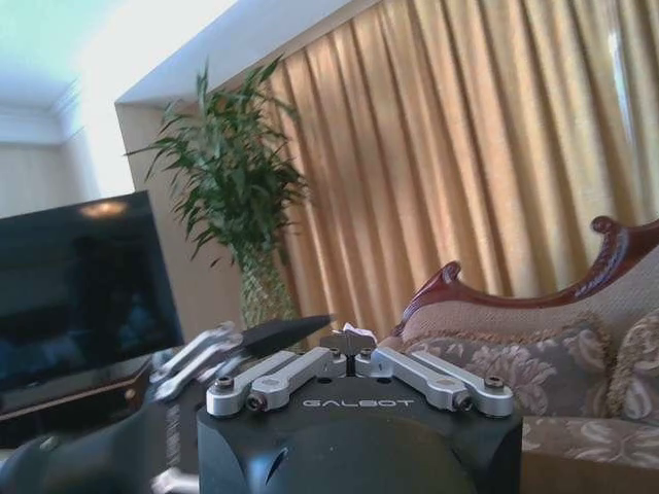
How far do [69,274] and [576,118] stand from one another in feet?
8.701

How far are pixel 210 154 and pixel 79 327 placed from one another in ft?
3.929

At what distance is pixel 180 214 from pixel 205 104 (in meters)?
0.935

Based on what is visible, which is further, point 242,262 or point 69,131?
point 69,131

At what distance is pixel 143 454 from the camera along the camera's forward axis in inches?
8.75

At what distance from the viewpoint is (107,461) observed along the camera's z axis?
218 mm

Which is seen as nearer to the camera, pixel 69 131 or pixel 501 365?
pixel 501 365

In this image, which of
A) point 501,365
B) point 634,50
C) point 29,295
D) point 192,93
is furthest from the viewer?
point 192,93

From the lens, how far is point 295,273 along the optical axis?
2823 mm

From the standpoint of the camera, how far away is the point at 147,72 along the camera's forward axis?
227.0 cm

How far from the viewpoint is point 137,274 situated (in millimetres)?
2292

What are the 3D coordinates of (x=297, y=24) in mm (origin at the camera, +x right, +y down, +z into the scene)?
(-151, -1213, 2150)

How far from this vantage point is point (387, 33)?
7.348 feet

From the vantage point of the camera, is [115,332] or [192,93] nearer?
[115,332]

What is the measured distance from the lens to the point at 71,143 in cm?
289.9

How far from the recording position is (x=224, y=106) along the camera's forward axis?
7.213 feet

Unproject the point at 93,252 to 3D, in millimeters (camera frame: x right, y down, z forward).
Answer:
(-1291, 17, 2227)

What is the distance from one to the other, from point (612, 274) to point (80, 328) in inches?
98.25

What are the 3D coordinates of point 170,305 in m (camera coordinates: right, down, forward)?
(-0.898, 0.323, 2.332)

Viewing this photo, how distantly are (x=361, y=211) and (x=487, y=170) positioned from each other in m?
0.770

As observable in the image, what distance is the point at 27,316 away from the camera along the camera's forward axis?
6.941 feet

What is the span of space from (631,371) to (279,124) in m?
2.331

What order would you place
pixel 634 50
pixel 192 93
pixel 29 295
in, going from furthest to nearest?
pixel 192 93 > pixel 29 295 > pixel 634 50
